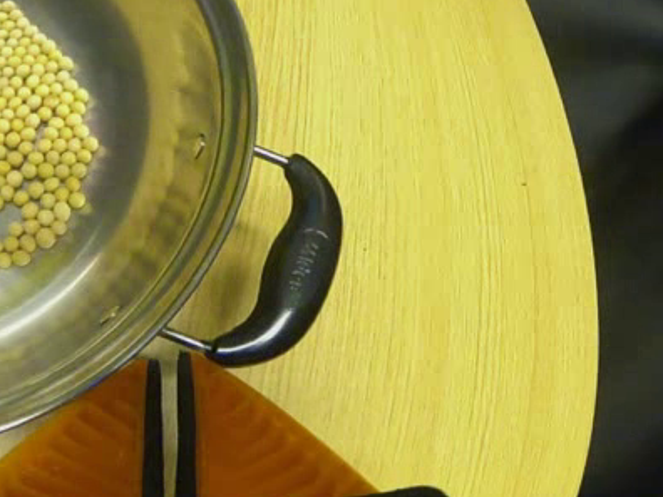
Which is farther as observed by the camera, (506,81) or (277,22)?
(506,81)

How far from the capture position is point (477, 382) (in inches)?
10.11

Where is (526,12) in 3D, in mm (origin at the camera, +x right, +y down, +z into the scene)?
(192, -220, 422)

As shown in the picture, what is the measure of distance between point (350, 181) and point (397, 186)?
2.8 centimetres

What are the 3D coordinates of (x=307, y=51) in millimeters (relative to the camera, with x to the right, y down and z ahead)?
(-10, -125, 285)

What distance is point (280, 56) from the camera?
10.85 inches

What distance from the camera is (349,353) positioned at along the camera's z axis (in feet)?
0.754

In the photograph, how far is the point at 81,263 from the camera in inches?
6.63

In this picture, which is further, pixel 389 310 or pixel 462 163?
pixel 462 163

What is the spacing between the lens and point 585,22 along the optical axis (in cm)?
58.3

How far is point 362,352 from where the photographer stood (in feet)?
0.766

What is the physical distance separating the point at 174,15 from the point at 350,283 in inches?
5.86

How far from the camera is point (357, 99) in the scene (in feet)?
0.946

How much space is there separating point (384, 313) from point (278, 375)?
6.0cm

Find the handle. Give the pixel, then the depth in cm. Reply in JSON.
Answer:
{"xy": [293, 261], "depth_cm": 16.0}

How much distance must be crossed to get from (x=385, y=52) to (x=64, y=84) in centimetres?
20.2

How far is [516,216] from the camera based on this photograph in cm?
31.1
